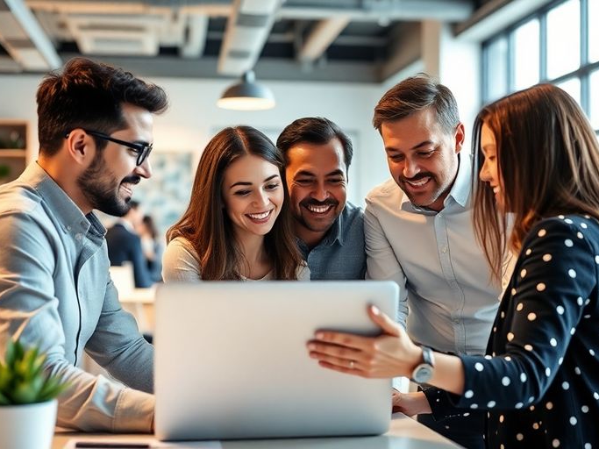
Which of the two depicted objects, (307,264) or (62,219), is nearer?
(62,219)

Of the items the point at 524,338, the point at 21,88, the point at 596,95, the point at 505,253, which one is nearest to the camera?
the point at 524,338

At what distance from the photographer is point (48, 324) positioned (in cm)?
166

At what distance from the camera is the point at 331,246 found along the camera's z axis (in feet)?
8.33

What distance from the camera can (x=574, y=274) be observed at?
148cm

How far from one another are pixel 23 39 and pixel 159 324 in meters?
6.46

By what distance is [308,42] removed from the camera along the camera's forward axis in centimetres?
931

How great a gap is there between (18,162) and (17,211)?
871cm

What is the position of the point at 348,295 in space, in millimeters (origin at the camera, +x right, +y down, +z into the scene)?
(77, 110, 1437)

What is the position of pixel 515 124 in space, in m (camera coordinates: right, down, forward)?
(0.38, -0.17, 1.60)

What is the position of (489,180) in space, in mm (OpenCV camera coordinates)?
(361, -84, 1740)

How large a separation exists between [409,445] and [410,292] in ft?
3.57

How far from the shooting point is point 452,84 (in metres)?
8.29

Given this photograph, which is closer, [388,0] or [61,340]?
[61,340]

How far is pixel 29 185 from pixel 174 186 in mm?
8420

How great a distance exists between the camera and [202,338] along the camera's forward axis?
147cm

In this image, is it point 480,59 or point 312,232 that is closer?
point 312,232

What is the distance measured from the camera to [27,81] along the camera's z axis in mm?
10133

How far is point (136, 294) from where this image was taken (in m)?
6.57

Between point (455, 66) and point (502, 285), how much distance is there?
634 cm

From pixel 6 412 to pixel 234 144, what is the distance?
1.13 meters

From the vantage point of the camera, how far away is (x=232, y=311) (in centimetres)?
146

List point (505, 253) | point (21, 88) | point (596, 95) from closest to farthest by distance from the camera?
point (505, 253)
point (596, 95)
point (21, 88)
